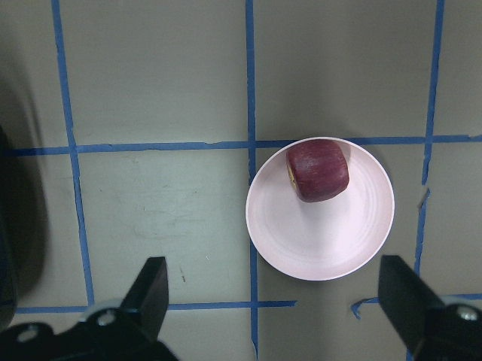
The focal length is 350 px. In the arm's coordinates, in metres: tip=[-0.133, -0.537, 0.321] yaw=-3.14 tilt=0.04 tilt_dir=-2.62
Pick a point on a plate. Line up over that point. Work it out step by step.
Plate: pixel (320, 241)
Going straight down, the gripper lands at: (252, 163)
Offset right in the image ≈ 0.095 m
Offset up in the image ≈ -0.112 m
Image right, in the arm's axes = (cos(yaw), sin(yaw)) = (cos(-3.14), sin(-3.14)) = (-1.000, -0.002)
Image up, in the arm's axes = (-sin(yaw), cos(yaw)) = (0.002, -1.000)
Move = offset right × image right + offset up × image up = 0.095 × (-1.000, -0.002) + (-0.112) × (0.002, -1.000) = (-0.095, 0.112) m
Target = tip + move = (-0.133, -0.537) + (-0.095, 0.112) = (-0.228, -0.425) m
Distance to move = √((-0.095)² + 0.112²) = 0.147 m
Lined up before the move (within 0.02 m)? 0.147 ≥ 0.02, so no
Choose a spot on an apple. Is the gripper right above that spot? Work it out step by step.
Apple: pixel (317, 165)
Going straight down, the gripper lands at: (252, 163)
Offset right in the image ≈ 0.072 m
Offset up in the image ≈ 0.008 m
Image right, in the arm's axes = (cos(yaw), sin(yaw)) = (cos(-3.14), sin(-3.14)) = (-1.000, -0.002)
Image up, in the arm's axes = (-sin(yaw), cos(yaw)) = (0.002, -1.000)
Move = offset right × image right + offset up × image up = 0.072 × (-1.000, -0.002) + 0.008 × (0.002, -1.000) = (-0.072, -0.008) m
Target = tip + move = (-0.133, -0.537) + (-0.072, -0.008) = (-0.205, -0.545) m
Distance to move = √((-0.072)² + (-0.008)²) = 0.072 m
Lined up (within 0.02 m)? 0.072 ≥ 0.02, so no
